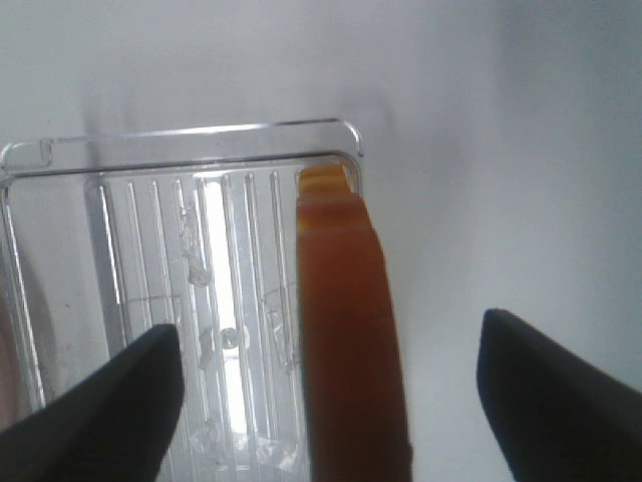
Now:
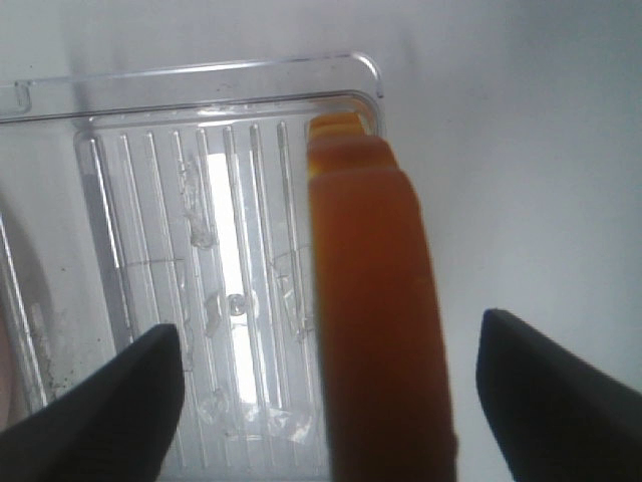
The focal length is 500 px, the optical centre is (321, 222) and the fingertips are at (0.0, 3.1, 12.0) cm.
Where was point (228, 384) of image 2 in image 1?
[219, 414]
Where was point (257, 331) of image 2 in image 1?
[247, 364]
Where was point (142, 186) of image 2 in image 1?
[145, 228]
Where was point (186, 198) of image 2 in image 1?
[185, 239]
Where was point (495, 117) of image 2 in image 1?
[465, 171]
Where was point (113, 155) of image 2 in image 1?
[120, 200]
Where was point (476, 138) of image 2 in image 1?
[448, 189]
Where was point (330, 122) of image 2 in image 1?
[317, 172]
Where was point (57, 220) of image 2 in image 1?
[65, 259]
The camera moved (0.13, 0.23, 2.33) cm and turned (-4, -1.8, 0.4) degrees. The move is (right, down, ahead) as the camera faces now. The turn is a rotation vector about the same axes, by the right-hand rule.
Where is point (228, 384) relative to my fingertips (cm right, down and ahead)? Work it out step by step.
In image 1: (219, 414)
Lens distortion: small
Without the rotation = (219, 414) rotated by (4, 1.8, -0.4) degrees = (239, 375)
Shift in x = 239 − 228 = 11 px
Pixels from centre = 239 − 321 = -82 px
Depth = (focal length × move right − pixels from centre × move ahead) / shift = (500 × 0.13 − (-82) × 2.33) / 11 = (65 − (-191.06)) / 11 = 256.06 / 11 = 23.3 cm
Right of the camera ≈ -4.3 cm
Down from the camera ≈ 7.4 cm
From the fingertips = (right, down, depth) − fingertips = (-4.3, 7.4, 23.3) − (0.0, 3.1, 12.0) = (-4.3, 4.3, 11.3) cm
Is that point where the fingertips would close? no
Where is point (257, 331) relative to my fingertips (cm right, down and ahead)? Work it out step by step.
In image 1: (247, 364)
Lens distortion: small
Without the rotation = (247, 364) rotated by (4, 1.8, -0.4) degrees = (265, 327)
Shift in x = 265 − 257 = 8 px, too small to triangulate
Depth ≈ 21.8 cm
Right of the camera = (x − centre x) × depth / focal length = (257 − 321) × 21.8 / 500 = -2.8 cm
Down from the camera = (y − centre y) × depth / focal length = (331 − 222) × 21.8 / 500 = 4.8 cm
From the fingertips = (right, down, depth) − fingertips = (-2.8, 4.8, 21.8) − (0.0, 3.1, 12.0) = (-2.8, 1.7, 9.8) cm
Is that point where the fingertips would close? no
